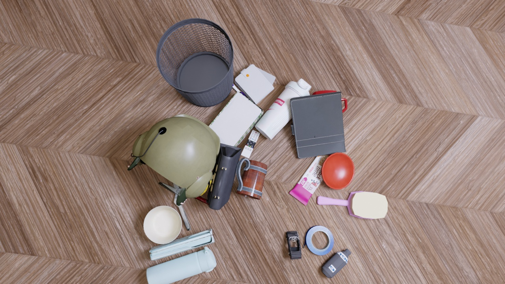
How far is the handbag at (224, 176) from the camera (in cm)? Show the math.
Edge pixels: (231, 146), (214, 209)
Real size ≈ 19.6 cm
Apparent size = sqrt((231 - 214)^2 + (209 - 146)^2) = 65 px
Focal length ≈ 360 px
Depth = focal length * real size / apparent size = 360 * 19.6 / 65 = 108.6 cm
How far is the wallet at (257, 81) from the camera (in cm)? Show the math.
Edge pixels: (243, 69), (269, 93)
Real size ≈ 12.2 cm
Apparent size = sqrt((269 - 243)^2 + (93 - 69)^2) = 35 px
Depth = focal length * real size / apparent size = 360 * 12.2 / 35 = 125.5 cm
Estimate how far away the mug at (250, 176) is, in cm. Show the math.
Edge pixels: (253, 160), (253, 198)
Real size ≈ 12.1 cm
Apparent size = 198 - 160 = 38 px
Depth = focal length * real size / apparent size = 360 * 12.1 / 38 = 114.6 cm
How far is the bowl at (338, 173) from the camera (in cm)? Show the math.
Edge pixels: (338, 152), (338, 189)
Real size ≈ 12.3 cm
Apparent size = 189 - 152 = 37 px
Depth = focal length * real size / apparent size = 360 * 12.3 / 37 = 119.7 cm
